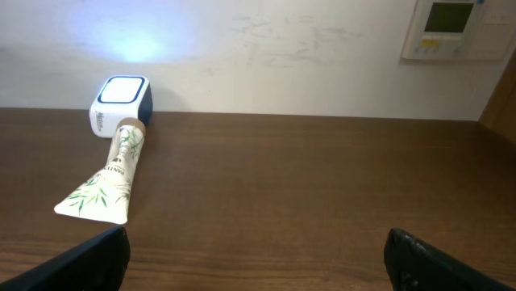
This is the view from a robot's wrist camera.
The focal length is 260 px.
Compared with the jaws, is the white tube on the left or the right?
Left
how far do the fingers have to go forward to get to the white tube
180 mm
